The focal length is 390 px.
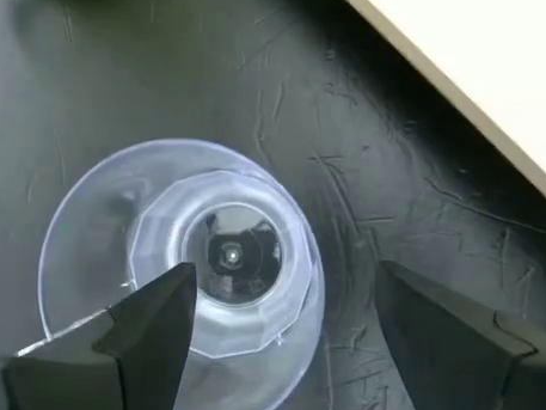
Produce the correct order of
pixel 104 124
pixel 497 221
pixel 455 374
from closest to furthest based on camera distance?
pixel 455 374 → pixel 497 221 → pixel 104 124

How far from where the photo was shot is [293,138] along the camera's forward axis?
0.559 feet

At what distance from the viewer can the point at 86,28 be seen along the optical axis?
182 mm

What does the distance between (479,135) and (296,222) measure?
3.19 inches

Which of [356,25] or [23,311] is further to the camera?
[23,311]

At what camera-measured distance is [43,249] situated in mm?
186

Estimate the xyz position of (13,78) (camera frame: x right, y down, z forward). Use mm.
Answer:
(-130, -64, 187)

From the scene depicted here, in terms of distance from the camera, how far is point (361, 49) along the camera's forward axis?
0.548ft

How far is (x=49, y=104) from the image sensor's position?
186mm

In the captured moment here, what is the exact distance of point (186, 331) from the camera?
93 millimetres

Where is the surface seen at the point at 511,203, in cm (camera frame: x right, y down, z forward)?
(9.4, 0.0, 16.0)

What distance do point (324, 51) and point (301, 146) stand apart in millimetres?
41

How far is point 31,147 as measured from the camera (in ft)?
0.614

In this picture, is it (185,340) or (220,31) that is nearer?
(185,340)

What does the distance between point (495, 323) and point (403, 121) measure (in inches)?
4.31

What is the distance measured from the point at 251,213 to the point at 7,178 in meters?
0.127

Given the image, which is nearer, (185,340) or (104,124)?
(185,340)

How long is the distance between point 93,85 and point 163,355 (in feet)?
0.501

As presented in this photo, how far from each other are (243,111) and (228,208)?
43mm

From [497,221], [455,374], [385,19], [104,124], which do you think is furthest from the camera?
[104,124]

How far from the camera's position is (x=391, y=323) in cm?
9.7

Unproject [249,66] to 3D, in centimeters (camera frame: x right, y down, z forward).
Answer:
(-1.1, -6.1, 17.3)

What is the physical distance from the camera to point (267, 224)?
171mm
